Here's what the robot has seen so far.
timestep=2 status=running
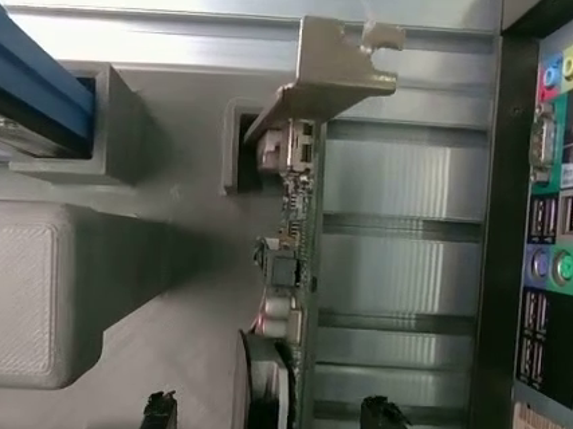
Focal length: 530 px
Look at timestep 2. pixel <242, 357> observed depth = 15.9 cm
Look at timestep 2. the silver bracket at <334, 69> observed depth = 9.9 cm
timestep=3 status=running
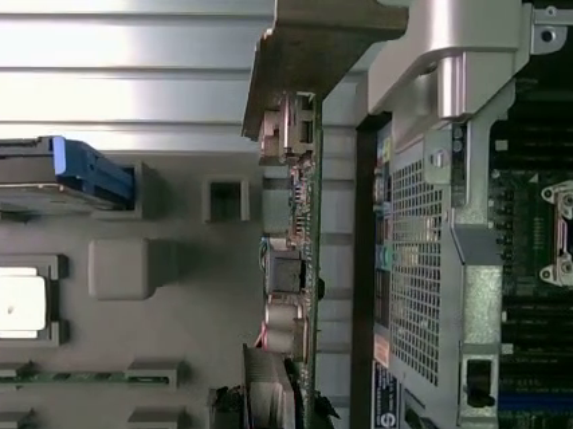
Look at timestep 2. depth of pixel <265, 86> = 22.0 cm
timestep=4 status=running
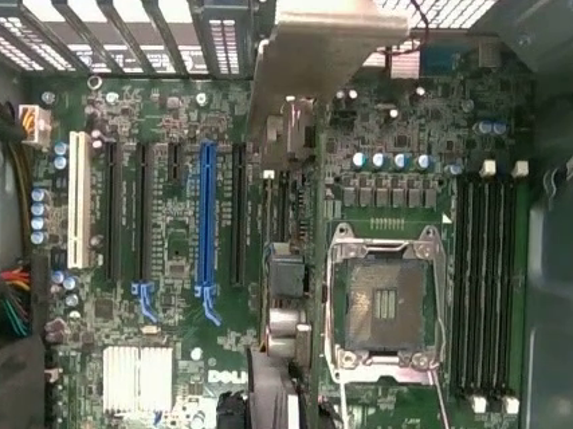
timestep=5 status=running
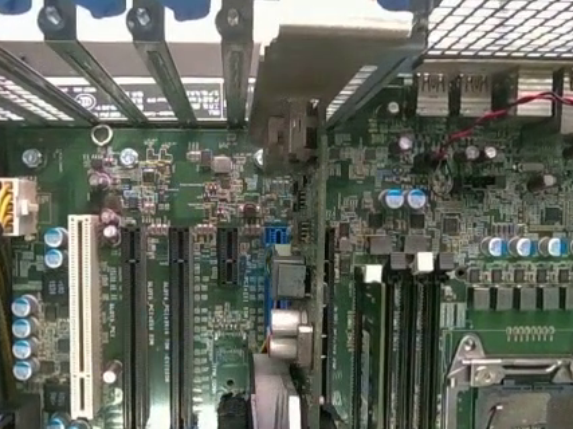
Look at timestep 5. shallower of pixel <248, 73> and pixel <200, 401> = Pixel <248, 73>
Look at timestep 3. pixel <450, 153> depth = 23.9 cm
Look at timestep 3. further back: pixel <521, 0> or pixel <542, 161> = Pixel <542, 161>
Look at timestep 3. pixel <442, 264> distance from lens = 24.4 cm
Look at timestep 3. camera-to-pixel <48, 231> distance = 36.7 cm
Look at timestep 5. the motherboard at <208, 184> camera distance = 22.9 cm
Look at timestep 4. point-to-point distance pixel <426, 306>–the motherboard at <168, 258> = 16.9 cm
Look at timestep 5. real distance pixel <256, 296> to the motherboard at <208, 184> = 5.3 cm
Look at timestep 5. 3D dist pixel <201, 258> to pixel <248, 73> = 10.0 cm
